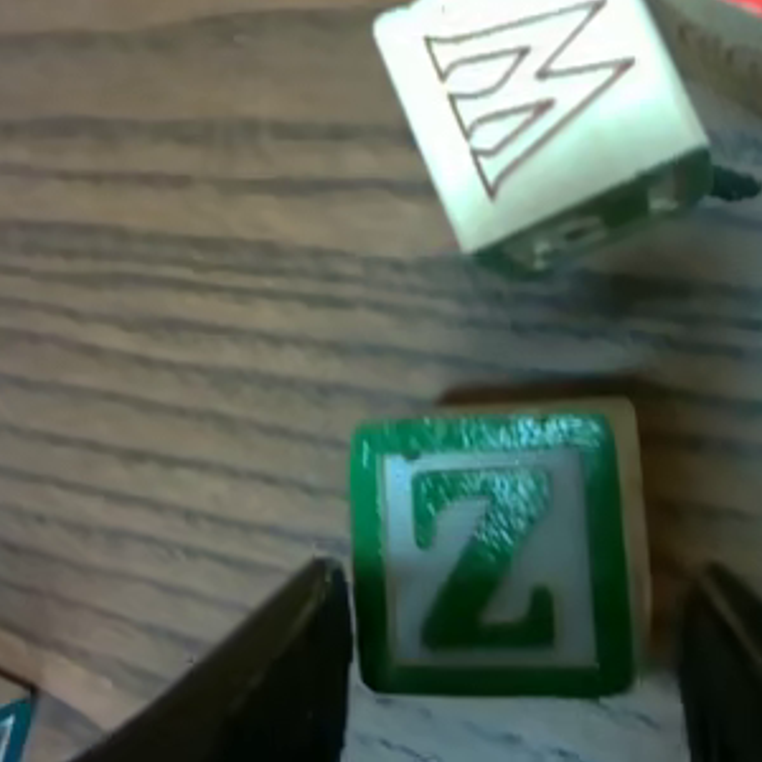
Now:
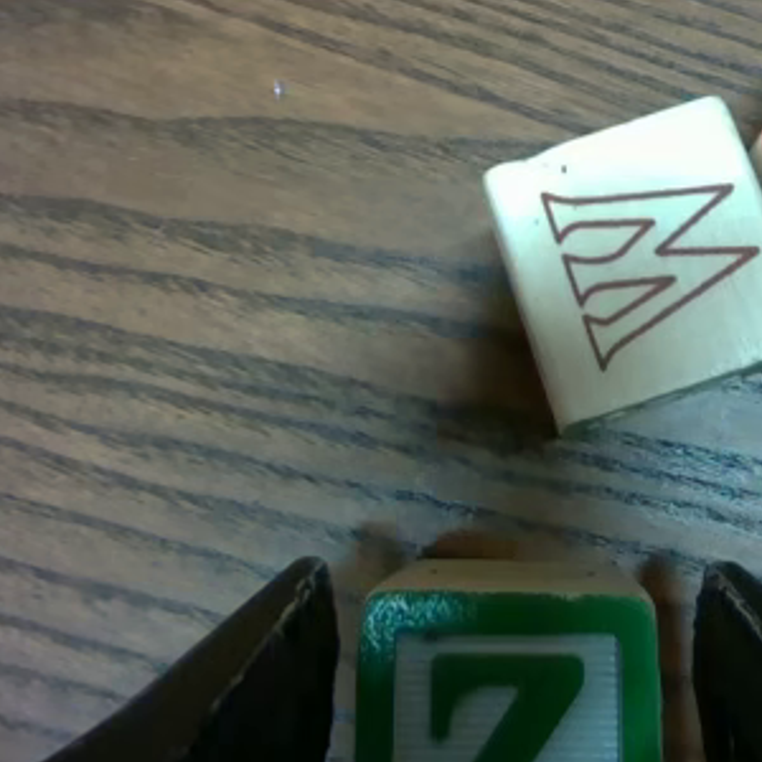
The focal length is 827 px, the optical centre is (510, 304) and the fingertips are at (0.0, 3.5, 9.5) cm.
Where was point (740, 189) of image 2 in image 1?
[616, 1]
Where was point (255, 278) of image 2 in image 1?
[229, 166]
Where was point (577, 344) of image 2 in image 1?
[468, 177]
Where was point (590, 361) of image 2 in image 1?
[480, 193]
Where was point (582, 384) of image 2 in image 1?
[476, 216]
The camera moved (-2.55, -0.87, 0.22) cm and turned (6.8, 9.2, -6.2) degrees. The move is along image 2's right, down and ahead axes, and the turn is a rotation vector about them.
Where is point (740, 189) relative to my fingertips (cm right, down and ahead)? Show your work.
Same point in image 1: (616, 1)
Lens distortion: small
With the camera's turn undone = (616, 1) rotated by (-6.8, -9.2, 6.2) degrees = (507, 116)
Disparity in x = 507 - 740 = -233 px
Pixels from centre = 507 - 510 = -3 px
Depth = (focal length * move right - pixels from centre * move ahead) / disparity = (827 * (-2.55) - (-3) * 0.22) / (-233) = (-2108.85 - (-0.66)) / (-233) = -2108.19 / (-233) = 9.0 cm
Right of the camera = (x - centre x) * depth / focal length = (740 - 510) * 9.0 / 827 = 2.5 cm
Down from the camera = (y - centre y) * depth / focal length = (189 - 304) * 9.0 / 827 = -1.3 cm
Offset = (right, down, depth) - fingertips = (2.5, -1.3, 9.0) - (0.0, 3.5, 9.5) = (2.5, -4.8, -0.5) cm
Between the fingers? no
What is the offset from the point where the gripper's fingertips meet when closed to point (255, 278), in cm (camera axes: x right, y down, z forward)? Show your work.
Same point in image 1: (229, 166)
Lens distortion: small
With the camera's turn undone = (229, 166) rotated by (-6.8, -9.2, 6.2) degrees = (89, 221)
Disparity in x = 89 - 255 = -166 px
Pixels from centre = 89 - 510 = -421 px
Depth = (focal length * move right - pixels from centre * move ahead) / disparity = (827 * (-2.55) - (-421) * 0.22) / (-166) = (-2108.85 - (-92.62)) / (-166) = -2016.23 / (-166) = 12.1 cm
Right of the camera = (x - centre x) * depth / focal length = (255 - 510) * 12.1 / 827 = -3.7 cm
Down from the camera = (y - centre y) * depth / focal length = (278 - 304) * 12.1 / 827 = -0.4 cm
Offset = (right, down, depth) - fingertips = (-3.7, -0.4, 12.1) - (0.0, 3.5, 9.5) = (-3.7, -3.9, 2.6) cm
Between the fingers? no
